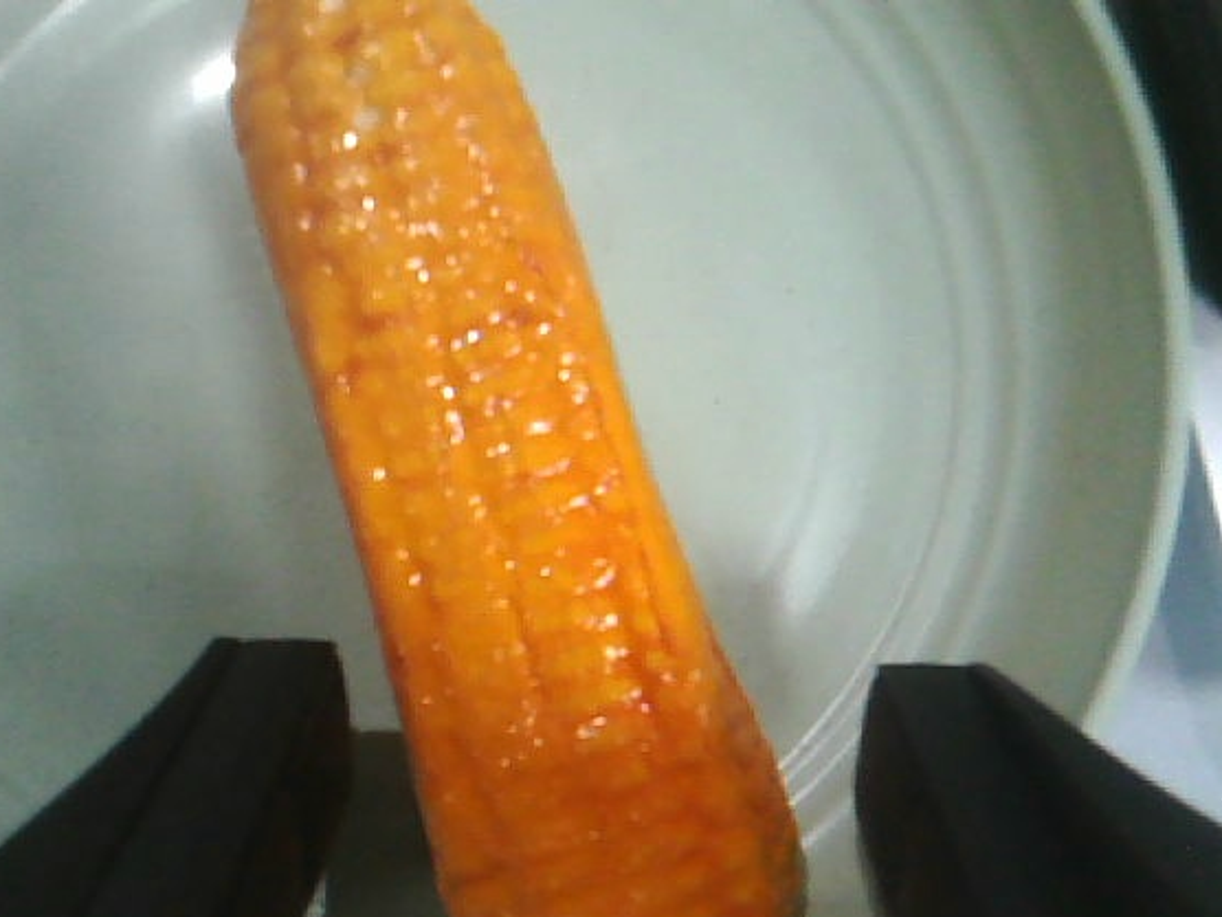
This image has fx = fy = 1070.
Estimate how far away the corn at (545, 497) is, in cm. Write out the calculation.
Physical span ≈ 3.1 cm
Edge pixels: (360, 555), (646, 467)
Apparent span = √((646 − 360)² + (555 − 467)²) = 299 px
Distance = focal length × physical span ÷ apparent span = 1070 × 3.1 ÷ 299 = 11.1 cm
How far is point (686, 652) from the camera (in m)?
0.113
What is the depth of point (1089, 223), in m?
0.143
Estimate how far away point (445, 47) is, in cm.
11.6
